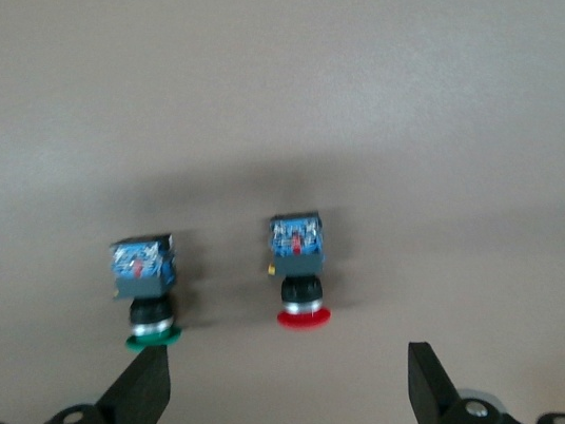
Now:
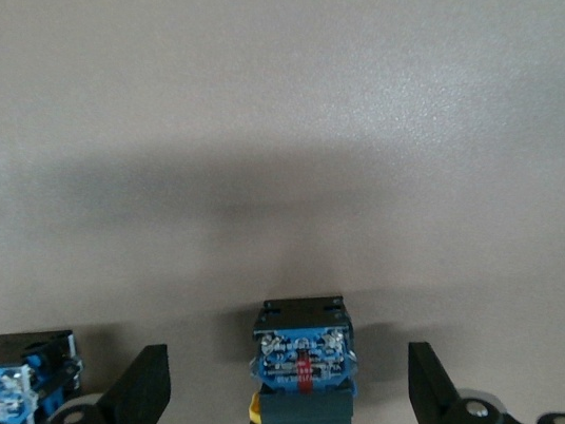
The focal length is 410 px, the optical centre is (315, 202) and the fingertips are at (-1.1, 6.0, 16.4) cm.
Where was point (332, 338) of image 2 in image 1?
[310, 224]
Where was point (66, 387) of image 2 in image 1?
[170, 263]
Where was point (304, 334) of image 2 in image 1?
[295, 223]
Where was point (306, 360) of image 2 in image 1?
[296, 237]
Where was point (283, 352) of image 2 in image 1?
[285, 234]
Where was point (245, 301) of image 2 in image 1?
[264, 214]
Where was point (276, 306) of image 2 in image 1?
[282, 215]
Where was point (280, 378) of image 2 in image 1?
[284, 247]
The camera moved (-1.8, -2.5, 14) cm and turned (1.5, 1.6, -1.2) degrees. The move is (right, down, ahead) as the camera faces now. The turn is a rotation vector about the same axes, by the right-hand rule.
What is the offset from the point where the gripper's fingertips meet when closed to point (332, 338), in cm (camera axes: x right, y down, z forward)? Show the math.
Same point in image 1: (310, 224)
Lens distortion: small
Without the rotation = (310, 224) rotated by (-1.5, -1.6, 1.2) degrees = (298, 235)
Disparity in y = 235 - 338 = -103 px
Pixels from centre = 235 - 202 = 33 px
Depth = (focal length × move down - pixels from centre × move ahead) / disparity = (410 × (-2.5) - 33 × 14) / (-103) = (-1025 - 462) / (-103) = -1487 / (-103) = 14.4 cm
Right of the camera = (x - centre x) × depth / focal length = (332 - 315) × 14.4 / 410 = 0.6 cm
Down from the camera = (y - centre y) × depth / focal length = (338 - 202) × 14.4 / 410 = 4.8 cm
Offset = (right, down, depth) - fingertips = (0.6, 4.8, 14.4) - (-1.1, 6.0, 16.4) = (1.7, -1.2, -2.0) cm
If I closed now, would that point be between the fingertips? maybe
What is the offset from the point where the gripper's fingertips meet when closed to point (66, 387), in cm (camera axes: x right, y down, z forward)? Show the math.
Same point in image 1: (170, 263)
Lens distortion: small
Without the rotation = (170, 263) rotated by (-1.5, -1.6, 1.2) degrees = (155, 271)
Disparity in y = 271 - 387 = -116 px
Pixels from centre = 271 - 202 = 69 px
Depth = (focal length × move down - pixels from centre × move ahead) / disparity = (410 × (-2.5) - 69 × 14) / (-116) = (-1025 - 966) / (-116) = -1991 / (-116) = 17.2 cm
Right of the camera ≈ -10.6 cm
Down from the camera ≈ 7.9 cm
Offset = (right, down, depth) - fingertips = (-10.6, 7.9, 17.2) - (-1.1, 6.0, 16.4) = (-9.5, 1.9, 0.8) cm
If I closed now, would that point be between the fingertips? no
